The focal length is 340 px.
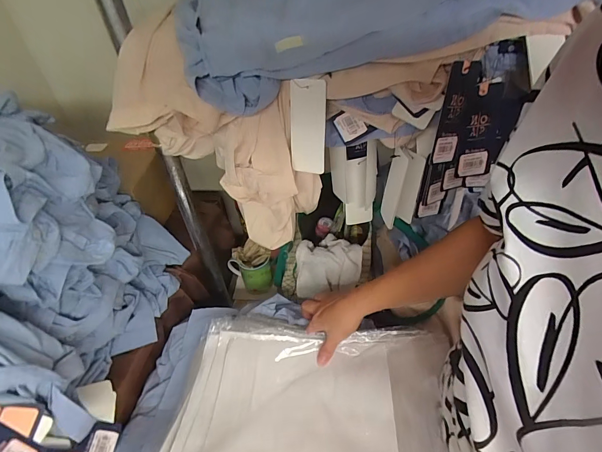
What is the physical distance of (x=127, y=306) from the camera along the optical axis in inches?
22.66

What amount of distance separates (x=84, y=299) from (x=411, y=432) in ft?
1.533

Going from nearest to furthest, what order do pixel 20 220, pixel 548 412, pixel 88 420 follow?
pixel 548 412 → pixel 20 220 → pixel 88 420

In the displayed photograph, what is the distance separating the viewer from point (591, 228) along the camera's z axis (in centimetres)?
19.4

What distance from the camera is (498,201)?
0.798 feet

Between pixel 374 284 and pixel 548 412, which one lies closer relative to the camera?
pixel 548 412

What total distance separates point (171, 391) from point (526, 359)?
1.765 feet

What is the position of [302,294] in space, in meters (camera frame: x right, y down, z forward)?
(0.004, 0.147, 0.727)

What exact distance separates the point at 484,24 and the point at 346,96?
157 mm

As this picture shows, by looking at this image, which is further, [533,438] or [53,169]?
[53,169]

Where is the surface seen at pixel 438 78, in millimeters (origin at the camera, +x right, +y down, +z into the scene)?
(154, -166, 381)

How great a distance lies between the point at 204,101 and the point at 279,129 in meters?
0.098

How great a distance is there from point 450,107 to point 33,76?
910mm

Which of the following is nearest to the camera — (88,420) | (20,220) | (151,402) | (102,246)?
(20,220)

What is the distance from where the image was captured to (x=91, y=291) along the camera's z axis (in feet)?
1.550

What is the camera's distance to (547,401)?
201mm

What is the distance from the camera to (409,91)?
15.27 inches

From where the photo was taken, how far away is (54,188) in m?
0.414

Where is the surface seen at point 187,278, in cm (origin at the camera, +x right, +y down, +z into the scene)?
(-23.5, 10.9, 70.4)

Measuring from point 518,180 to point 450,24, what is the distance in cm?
22.8

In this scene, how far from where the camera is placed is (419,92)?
1.276 ft

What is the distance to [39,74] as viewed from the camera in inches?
30.78

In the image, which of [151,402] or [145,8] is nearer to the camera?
[151,402]
